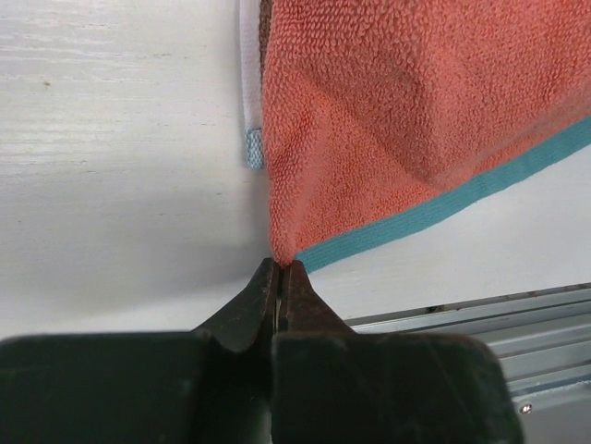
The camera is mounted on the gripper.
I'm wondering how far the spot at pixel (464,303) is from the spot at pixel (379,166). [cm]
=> 11.3 cm.
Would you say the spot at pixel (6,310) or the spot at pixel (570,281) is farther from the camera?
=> The spot at pixel (570,281).
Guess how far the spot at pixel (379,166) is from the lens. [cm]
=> 13.5 cm.
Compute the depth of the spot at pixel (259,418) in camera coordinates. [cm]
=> 6.8 cm.
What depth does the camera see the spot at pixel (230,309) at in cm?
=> 9.2 cm.
